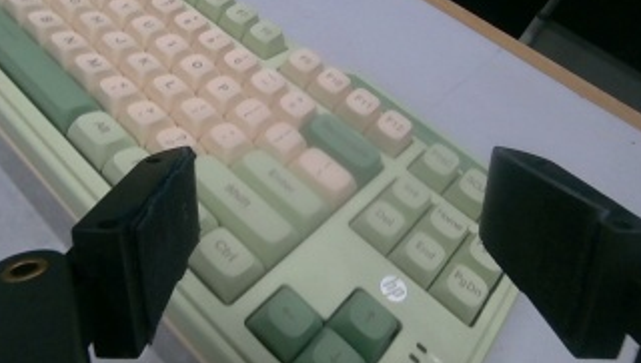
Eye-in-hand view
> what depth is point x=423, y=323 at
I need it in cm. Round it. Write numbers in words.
Sixteen centimetres.
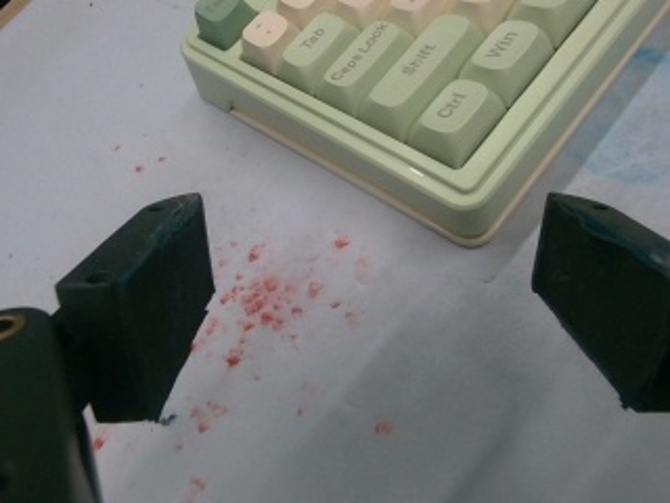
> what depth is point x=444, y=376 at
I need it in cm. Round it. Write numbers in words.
Twelve centimetres.
